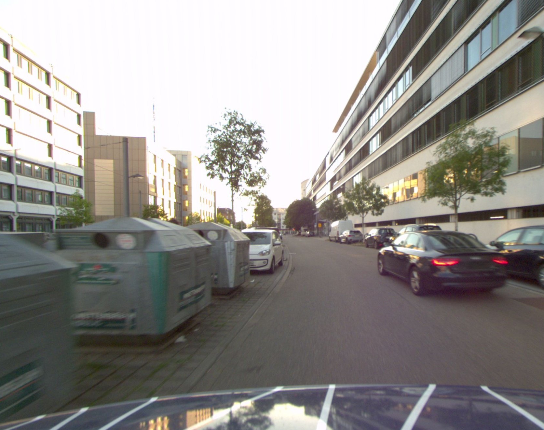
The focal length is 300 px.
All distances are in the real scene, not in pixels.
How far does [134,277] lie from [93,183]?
7456cm

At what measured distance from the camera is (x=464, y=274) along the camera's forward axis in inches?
173

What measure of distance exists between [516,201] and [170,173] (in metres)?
80.1

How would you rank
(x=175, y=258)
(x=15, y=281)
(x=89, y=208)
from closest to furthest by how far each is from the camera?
1. (x=15, y=281)
2. (x=175, y=258)
3. (x=89, y=208)

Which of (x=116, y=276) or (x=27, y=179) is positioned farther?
(x=27, y=179)

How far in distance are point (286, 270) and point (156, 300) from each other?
26.8 feet

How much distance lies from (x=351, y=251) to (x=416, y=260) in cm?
1366

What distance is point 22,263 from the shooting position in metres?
2.43

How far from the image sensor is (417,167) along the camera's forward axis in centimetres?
2361

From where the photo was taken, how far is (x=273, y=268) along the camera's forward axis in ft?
33.5

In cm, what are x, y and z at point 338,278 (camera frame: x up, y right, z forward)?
(-207, 221, 928)

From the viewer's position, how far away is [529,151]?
39.2 feet

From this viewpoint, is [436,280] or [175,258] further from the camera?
[436,280]

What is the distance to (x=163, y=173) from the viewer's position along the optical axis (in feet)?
258

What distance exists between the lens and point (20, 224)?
139ft

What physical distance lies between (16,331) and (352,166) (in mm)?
48042

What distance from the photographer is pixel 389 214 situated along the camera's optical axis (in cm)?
3062

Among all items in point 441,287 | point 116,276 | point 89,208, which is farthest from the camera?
point 89,208

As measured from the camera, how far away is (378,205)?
80.9 ft

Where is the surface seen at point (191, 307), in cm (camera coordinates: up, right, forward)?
(-131, -107, 441)

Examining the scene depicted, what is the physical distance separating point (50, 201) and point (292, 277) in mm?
47668

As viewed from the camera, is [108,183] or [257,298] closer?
[257,298]

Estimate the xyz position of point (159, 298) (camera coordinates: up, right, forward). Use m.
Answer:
(-0.96, -1.22, 3.64)
